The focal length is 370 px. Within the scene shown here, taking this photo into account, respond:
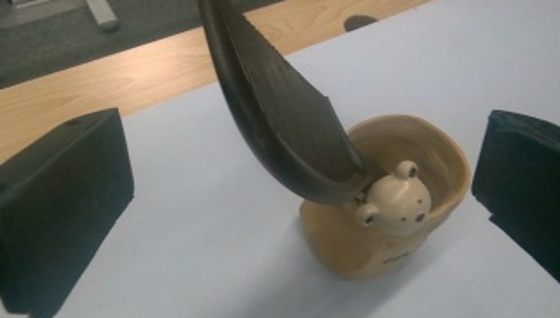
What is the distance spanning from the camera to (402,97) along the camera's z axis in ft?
1.121

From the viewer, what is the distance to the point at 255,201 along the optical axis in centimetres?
26.7

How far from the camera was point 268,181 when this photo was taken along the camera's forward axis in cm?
27.8

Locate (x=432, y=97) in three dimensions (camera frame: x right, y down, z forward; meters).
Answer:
(0.141, -0.057, 0.345)

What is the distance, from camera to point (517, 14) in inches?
17.26

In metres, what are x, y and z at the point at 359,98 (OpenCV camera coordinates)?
(0.071, -0.054, 0.335)

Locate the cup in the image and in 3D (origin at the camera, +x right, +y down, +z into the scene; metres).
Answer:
(392, 203), at (0.049, 0.019, 0.163)

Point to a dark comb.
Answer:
(277, 100)

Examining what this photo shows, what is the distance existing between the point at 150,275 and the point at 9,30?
4.714 feet

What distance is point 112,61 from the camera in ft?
1.181

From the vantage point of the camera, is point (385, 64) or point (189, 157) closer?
point (189, 157)

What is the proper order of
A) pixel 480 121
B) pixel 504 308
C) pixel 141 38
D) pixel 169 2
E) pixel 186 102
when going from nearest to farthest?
pixel 504 308 < pixel 186 102 < pixel 480 121 < pixel 141 38 < pixel 169 2

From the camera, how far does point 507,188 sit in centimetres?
8.3

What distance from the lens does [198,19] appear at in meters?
1.403

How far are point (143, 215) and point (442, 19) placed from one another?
0.374 m

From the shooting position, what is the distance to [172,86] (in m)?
0.349

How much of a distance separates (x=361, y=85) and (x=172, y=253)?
0.221 metres

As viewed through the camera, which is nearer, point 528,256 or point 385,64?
point 528,256

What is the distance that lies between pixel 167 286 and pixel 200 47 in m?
0.249
